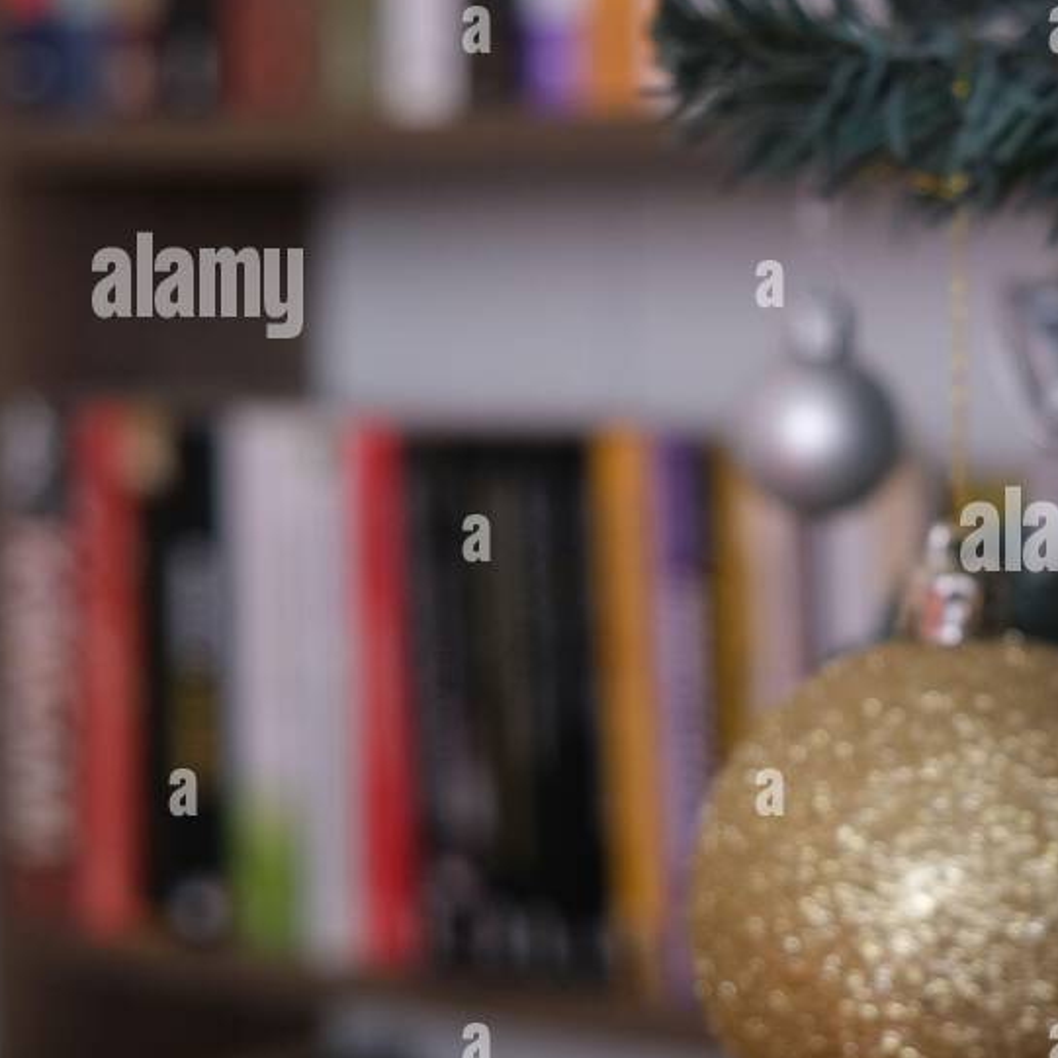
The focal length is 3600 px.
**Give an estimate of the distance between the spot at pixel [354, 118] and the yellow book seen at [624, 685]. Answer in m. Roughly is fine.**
0.2m

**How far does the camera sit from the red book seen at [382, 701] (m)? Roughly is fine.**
1.3m

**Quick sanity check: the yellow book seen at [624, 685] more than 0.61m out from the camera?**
yes

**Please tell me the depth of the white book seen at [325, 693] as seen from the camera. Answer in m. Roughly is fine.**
1.3m

